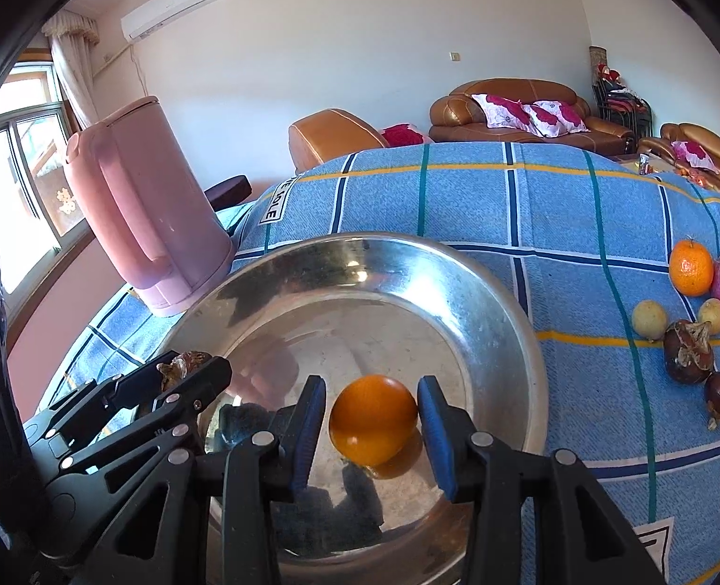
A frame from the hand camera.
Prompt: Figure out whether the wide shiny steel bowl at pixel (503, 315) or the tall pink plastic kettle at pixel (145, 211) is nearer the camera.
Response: The wide shiny steel bowl is in front.

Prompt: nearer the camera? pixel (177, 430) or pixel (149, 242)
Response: Pixel (177, 430), by the look of it.

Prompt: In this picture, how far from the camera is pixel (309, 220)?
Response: 10.7 in or so.

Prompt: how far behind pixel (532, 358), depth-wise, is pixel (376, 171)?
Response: Pixel (376, 171) is 6.1 in farther back.

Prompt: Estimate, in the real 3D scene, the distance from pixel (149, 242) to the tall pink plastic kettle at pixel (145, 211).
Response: 1.2 in

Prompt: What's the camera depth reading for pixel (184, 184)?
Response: Somewhere near 9.6 in.

